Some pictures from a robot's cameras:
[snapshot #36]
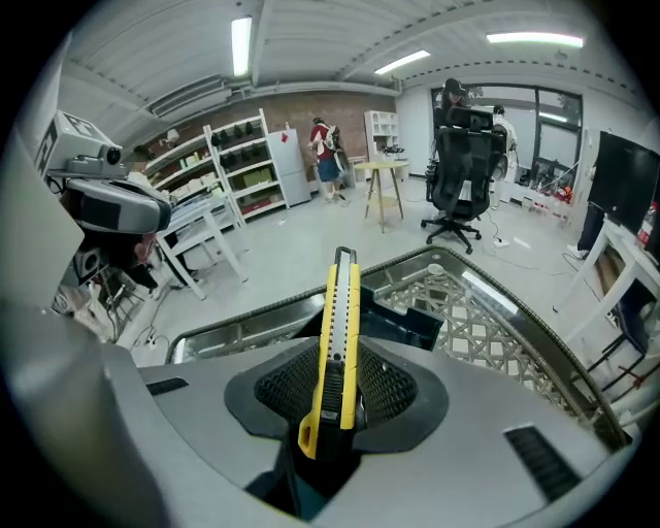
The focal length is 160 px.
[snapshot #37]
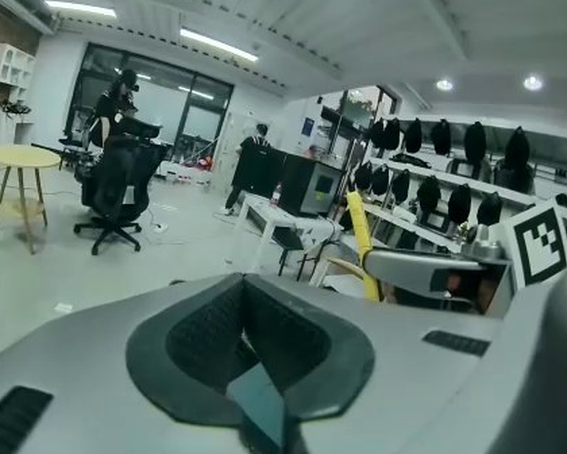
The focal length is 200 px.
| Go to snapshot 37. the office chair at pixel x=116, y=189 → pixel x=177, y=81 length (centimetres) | 355.7 |
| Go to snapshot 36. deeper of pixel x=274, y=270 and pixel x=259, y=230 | pixel x=259, y=230 |
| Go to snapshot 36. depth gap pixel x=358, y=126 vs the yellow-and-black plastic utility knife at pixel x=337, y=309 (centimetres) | 309.4 |
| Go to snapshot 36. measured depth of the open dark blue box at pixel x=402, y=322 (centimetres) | 17.9 |
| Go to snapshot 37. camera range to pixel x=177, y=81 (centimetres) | 317.6 |
